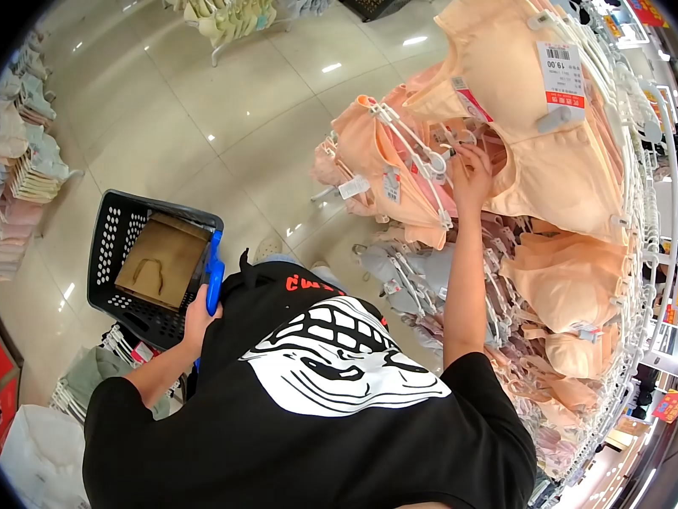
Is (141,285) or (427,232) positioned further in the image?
(141,285)

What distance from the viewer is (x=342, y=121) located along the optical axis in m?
0.49

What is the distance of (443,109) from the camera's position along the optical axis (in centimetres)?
31.2

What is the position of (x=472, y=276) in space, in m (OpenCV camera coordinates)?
(0.203, 0.031, 0.364)

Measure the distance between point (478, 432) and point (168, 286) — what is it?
95.9 centimetres

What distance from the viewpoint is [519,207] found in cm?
34.2

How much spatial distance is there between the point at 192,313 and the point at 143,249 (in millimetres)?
744

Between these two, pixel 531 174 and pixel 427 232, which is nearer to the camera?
pixel 531 174

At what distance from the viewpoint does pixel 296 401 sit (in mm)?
170

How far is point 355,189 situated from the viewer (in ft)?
2.08

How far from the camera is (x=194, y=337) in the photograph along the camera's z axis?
34.2cm

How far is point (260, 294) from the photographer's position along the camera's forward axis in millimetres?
363

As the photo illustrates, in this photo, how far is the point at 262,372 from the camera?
18.3 cm

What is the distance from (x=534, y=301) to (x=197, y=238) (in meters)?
1.11

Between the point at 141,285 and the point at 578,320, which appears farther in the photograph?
the point at 141,285

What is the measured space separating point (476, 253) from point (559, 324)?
0.20 metres

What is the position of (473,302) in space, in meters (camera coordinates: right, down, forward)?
(0.205, 0.072, 0.357)

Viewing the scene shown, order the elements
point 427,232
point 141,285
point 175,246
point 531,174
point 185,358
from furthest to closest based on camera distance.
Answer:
point 175,246 > point 141,285 > point 427,232 > point 185,358 > point 531,174

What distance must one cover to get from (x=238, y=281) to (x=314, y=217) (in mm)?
1012

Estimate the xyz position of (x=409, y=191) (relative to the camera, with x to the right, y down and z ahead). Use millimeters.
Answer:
(139, -127, 499)

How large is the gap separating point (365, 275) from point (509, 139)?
123.1 cm

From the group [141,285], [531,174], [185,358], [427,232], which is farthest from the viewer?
[141,285]

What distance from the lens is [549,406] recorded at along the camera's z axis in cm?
40.3
